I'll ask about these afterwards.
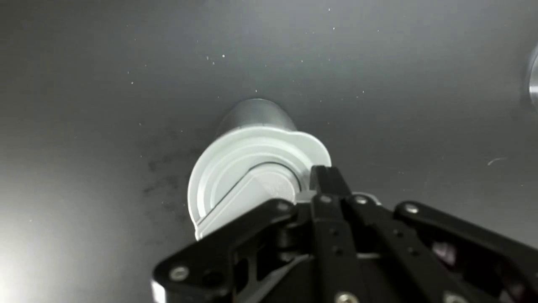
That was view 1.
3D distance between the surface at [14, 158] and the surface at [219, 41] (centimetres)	31
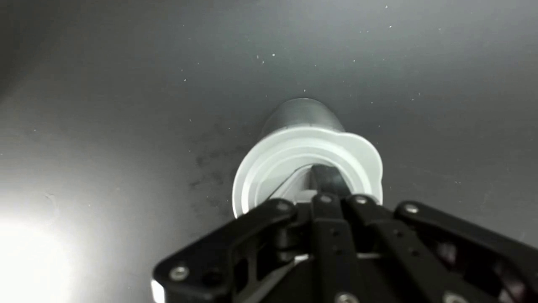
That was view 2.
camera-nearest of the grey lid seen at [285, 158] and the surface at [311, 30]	grey lid seen at [285, 158]
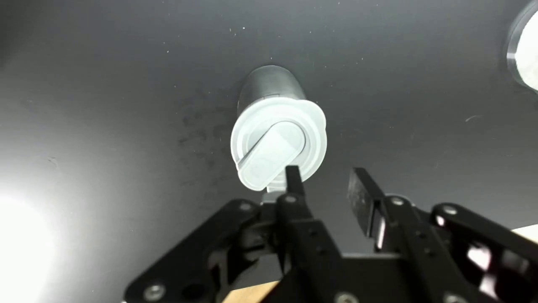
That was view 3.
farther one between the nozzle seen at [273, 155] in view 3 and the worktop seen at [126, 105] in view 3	worktop
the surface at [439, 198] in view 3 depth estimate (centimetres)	59
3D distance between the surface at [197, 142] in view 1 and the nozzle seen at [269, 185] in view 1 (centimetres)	26
